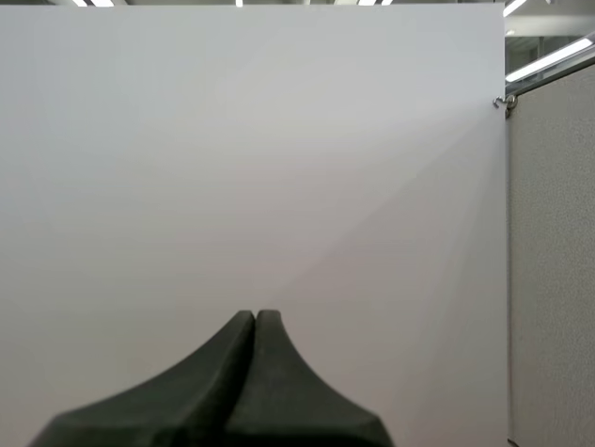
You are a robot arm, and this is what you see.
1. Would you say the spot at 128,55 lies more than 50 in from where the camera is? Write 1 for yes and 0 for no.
0
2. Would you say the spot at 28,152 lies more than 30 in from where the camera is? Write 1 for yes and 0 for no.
0
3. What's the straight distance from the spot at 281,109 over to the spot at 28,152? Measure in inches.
Roughly 15.2 in
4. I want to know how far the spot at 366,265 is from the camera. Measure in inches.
Roughly 23.4 in
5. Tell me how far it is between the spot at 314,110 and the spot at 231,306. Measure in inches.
Roughly 13.2 in
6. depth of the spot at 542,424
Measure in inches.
Roughly 22.3 in
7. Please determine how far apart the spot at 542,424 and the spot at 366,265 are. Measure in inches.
Roughly 14.7 in
